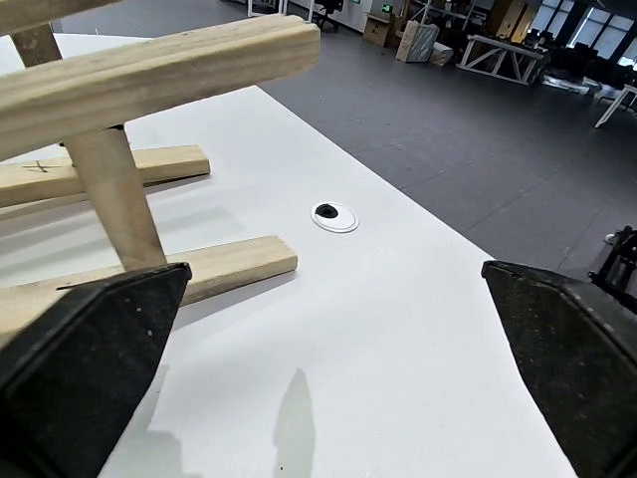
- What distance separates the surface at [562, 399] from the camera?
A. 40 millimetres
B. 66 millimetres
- B.
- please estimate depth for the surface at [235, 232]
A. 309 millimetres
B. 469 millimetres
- A.
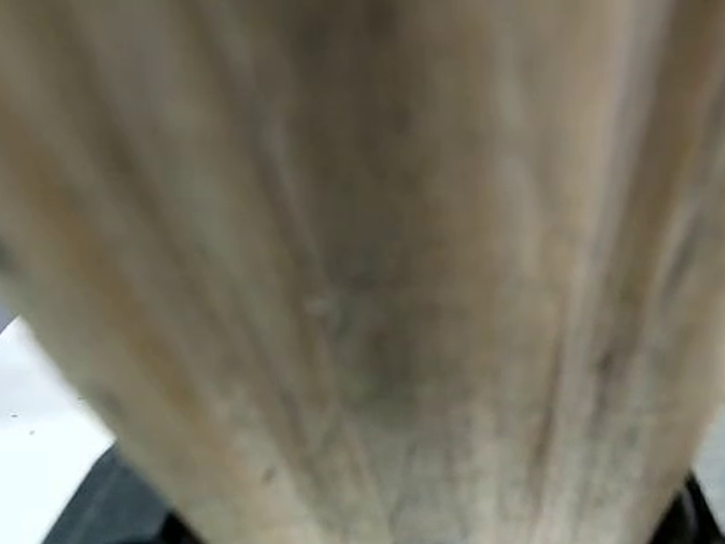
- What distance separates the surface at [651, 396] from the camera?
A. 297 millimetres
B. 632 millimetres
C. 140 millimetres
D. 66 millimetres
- D.
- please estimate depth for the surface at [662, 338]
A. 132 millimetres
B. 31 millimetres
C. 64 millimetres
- C.
